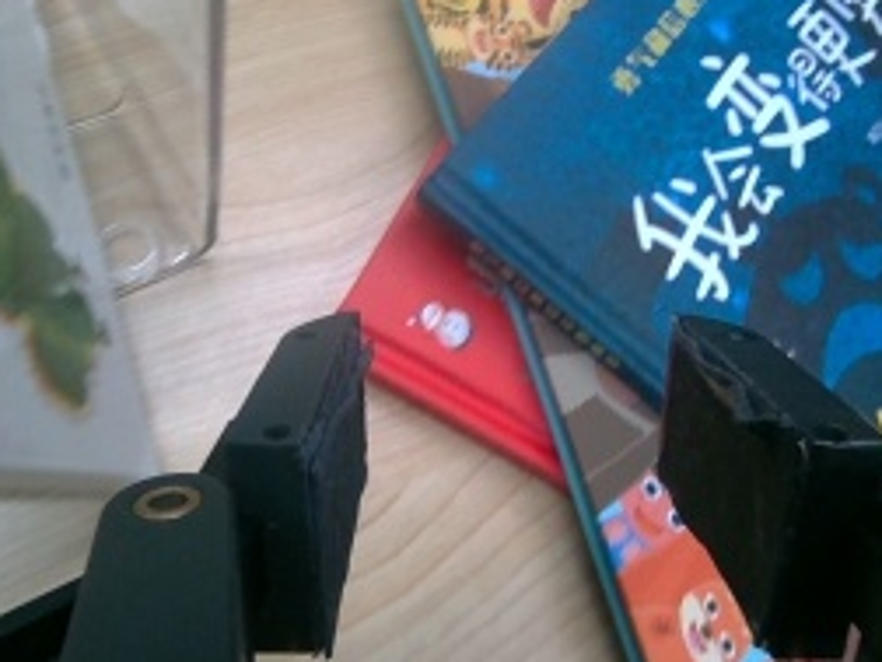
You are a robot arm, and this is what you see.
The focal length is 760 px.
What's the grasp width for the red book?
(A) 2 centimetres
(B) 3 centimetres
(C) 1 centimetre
(B)
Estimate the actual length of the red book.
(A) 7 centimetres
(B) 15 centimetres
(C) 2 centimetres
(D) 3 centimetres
(A)
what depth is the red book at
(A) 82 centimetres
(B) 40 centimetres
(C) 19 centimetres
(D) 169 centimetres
(C)
